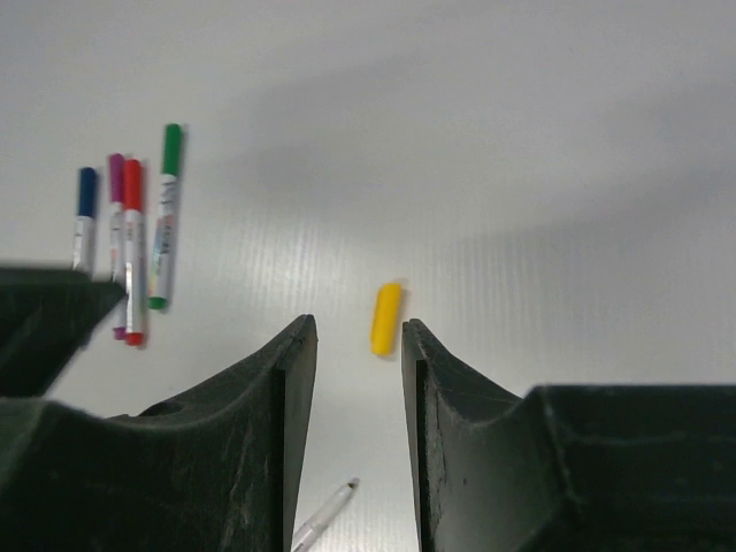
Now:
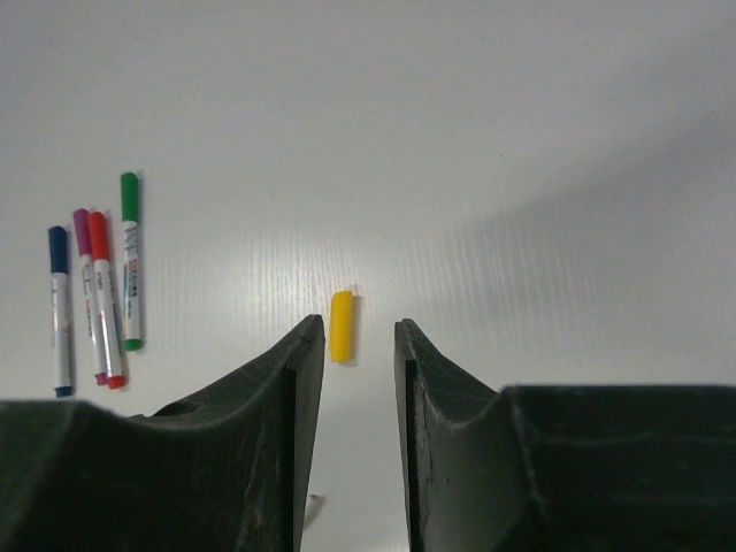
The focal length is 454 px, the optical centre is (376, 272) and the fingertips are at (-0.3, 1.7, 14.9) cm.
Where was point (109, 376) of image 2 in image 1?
[128, 332]
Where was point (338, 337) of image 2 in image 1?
[383, 329]
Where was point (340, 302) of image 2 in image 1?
[388, 293]
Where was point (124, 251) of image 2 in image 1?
[160, 205]
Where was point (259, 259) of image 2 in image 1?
[304, 236]
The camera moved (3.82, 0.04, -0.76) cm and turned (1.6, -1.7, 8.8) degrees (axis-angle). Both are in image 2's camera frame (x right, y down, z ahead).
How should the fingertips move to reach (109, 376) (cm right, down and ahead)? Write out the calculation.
Same point in image 1: (128, 332)
Lens distortion: small
With the camera's turn undone = (128, 332) rotated by (-1.6, 1.7, -8.8) degrees = (157, 380)
Disparity in x = 157 - 109 = 48 px
Pixels from centre = 157 - 376 = -219 px
Depth = (focal length * move right - pixels from centre * move ahead) / disparity = (454 * 3.82 - (-219) * (-0.76)) / 48 = (1734.28 - 166.44) / 48 = 1567.84 / 48 = 32.7 cm
Right of the camera ~ -19.5 cm
Down from the camera ~ 7.5 cm
From the fingertips = (right, down, depth) - fingertips = (-19.5, 7.5, 32.7) - (-0.3, 1.7, 14.9) = (-19.2, 5.8, 17.8) cm
If I closed now, would that point be between the fingertips? no
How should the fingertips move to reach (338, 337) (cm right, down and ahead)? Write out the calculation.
Same point in image 1: (383, 329)
Lens distortion: small
With the camera's turn undone = (383, 329) rotated by (-1.6, 1.7, -8.8) degrees = (406, 339)
Disparity in x = 406 - 338 = 68 px
Pixels from centre = 406 - 376 = 30 px
Depth = (focal length * move right - pixels from centre * move ahead) / disparity = (454 * 3.82 - 30 * (-0.76)) / 68 = (1734.28 - (-22.8)) / 68 = 1757.08 / 68 = 25.8 cm
Right of the camera = (x - centre x) * depth / focal length = (338 - 376) * 25.8 / 454 = -2.2 cm
Down from the camera = (y - centre y) * depth / focal length = (337 - 272) * 25.8 / 454 = 3.7 cm
From the fingertips = (right, down, depth) - fingertips = (-2.2, 3.7, 25.8) - (-0.3, 1.7, 14.9) = (-1.9, 2.0, 10.9) cm
If I closed now, would that point be between the fingertips? no
